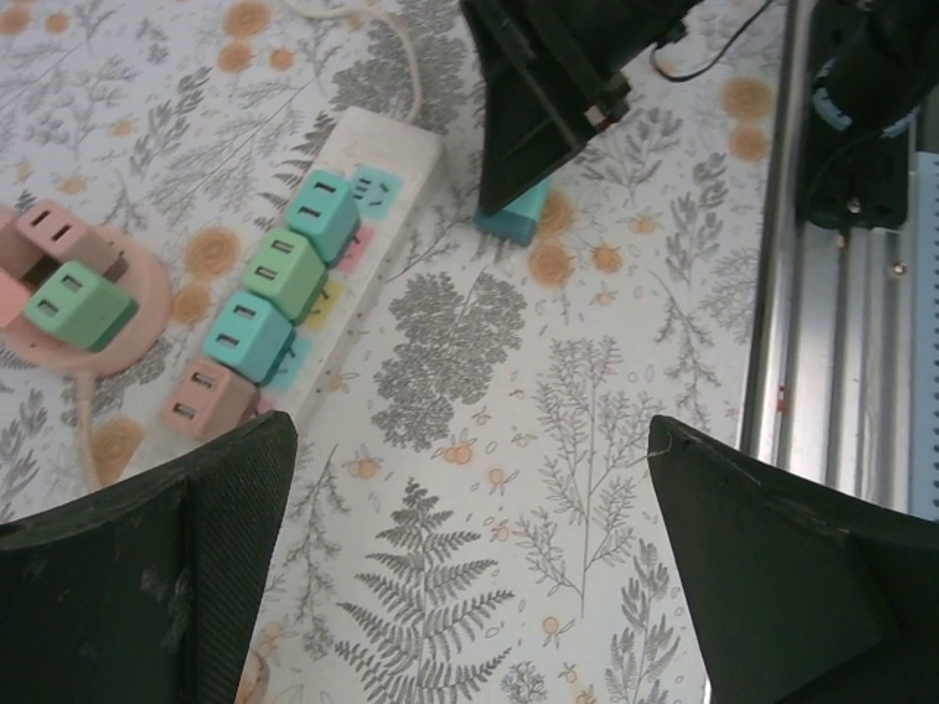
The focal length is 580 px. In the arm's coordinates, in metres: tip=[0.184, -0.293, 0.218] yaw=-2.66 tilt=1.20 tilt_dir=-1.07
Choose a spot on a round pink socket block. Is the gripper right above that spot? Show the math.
Round pink socket block: pixel (144, 301)
Going straight down, the gripper lands at: (492, 495)
Error right in the picture ≈ -0.221 m
Error up in the picture ≈ 0.119 m
Picture right, in the arm's axes = (cos(yaw), sin(yaw)) = (cos(-2.66), sin(-2.66)) = (-0.886, -0.463)
Picture up, in the arm's axes = (-sin(yaw), cos(yaw)) = (0.463, -0.886)
Move = error right × picture right + error up × picture up = -0.221 × (-0.886, -0.463) + 0.119 × (0.463, -0.886) = (0.251, -0.003) m
Target = tip + move = (0.184, -0.293) + (0.251, -0.003) = (0.435, -0.296) m
Length of the move = √(0.251² + (-0.003)²) = 0.251 m
Lined up (within 0.02 m)? 0.251 ≥ 0.02, so no
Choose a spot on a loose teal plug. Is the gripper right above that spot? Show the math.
Loose teal plug: pixel (517, 219)
Going straight down, the gripper lands at: (492, 495)
Error right in the picture ≈ 0.020 m
Error up in the picture ≈ 0.176 m
Picture right, in the arm's axes = (cos(yaw), sin(yaw)) = (cos(-2.66), sin(-2.66)) = (-0.886, -0.463)
Picture up, in the arm's axes = (-sin(yaw), cos(yaw)) = (0.463, -0.886)
Move = error right × picture right + error up × picture up = 0.020 × (-0.886, -0.463) + 0.176 × (0.463, -0.886) = (0.064, -0.165) m
Target = tip + move = (0.184, -0.293) + (0.064, -0.165) = (0.248, -0.458) m
Length of the move = √(0.064² + (-0.165)²) = 0.177 m
Lined up (within 0.02 m)? 0.177 ≥ 0.02, so no
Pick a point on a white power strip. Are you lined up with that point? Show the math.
White power strip: pixel (385, 154)
Going straight down, the gripper lands at: (492, 495)
Error right in the picture ≈ -0.069 m
Error up in the picture ≈ 0.224 m
Picture right, in the arm's axes = (cos(yaw), sin(yaw)) = (cos(-2.66), sin(-2.66)) = (-0.886, -0.463)
Picture up, in the arm's axes = (-sin(yaw), cos(yaw)) = (0.463, -0.886)
Move = error right × picture right + error up × picture up = -0.069 × (-0.886, -0.463) + 0.224 × (0.463, -0.886) = (0.165, -0.167) m
Target = tip + move = (0.184, -0.293) + (0.165, -0.167) = (0.349, -0.460) m
Length of the move = √(0.165² + (-0.167)²) = 0.235 m
Lined up (within 0.02 m)? 0.235 ≥ 0.02, so no
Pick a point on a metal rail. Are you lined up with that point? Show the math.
Metal rail: pixel (837, 294)
Going straight down, the gripper lands at: (492, 495)
Error right in the picture ≈ 0.231 m
Error up in the picture ≈ 0.129 m
Picture right, in the arm's axes = (cos(yaw), sin(yaw)) = (cos(-2.66), sin(-2.66)) = (-0.886, -0.463)
Picture up, in the arm's axes = (-sin(yaw), cos(yaw)) = (0.463, -0.886)
Move = error right × picture right + error up × picture up = 0.231 × (-0.886, -0.463) + 0.129 × (0.463, -0.886) = (-0.145, -0.221) m
Target = tip + move = (0.184, -0.293) + (-0.145, -0.221) = (0.039, -0.514) m
Length of the move = √((-0.145)² + (-0.221)²) = 0.264 m
Lined up (within 0.02 m)? 0.264 ≥ 0.02, so no
